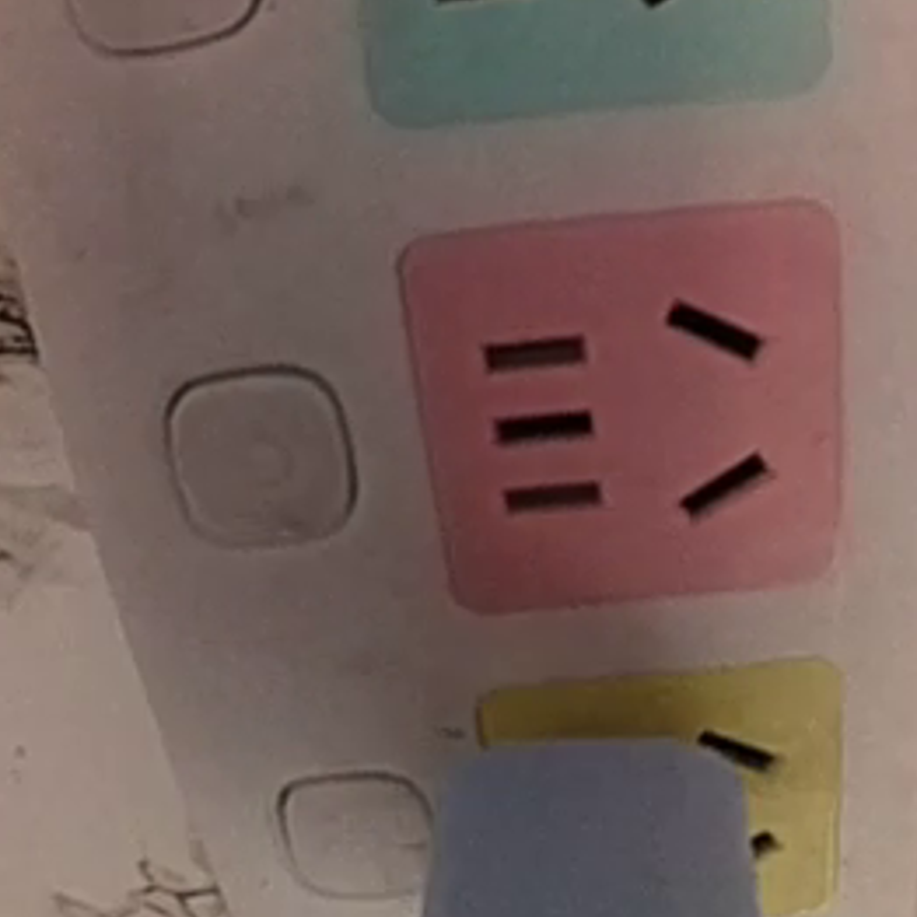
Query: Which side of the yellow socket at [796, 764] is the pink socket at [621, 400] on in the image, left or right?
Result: left
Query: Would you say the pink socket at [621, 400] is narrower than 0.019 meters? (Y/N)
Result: N
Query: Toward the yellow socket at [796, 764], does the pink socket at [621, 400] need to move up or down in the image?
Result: down
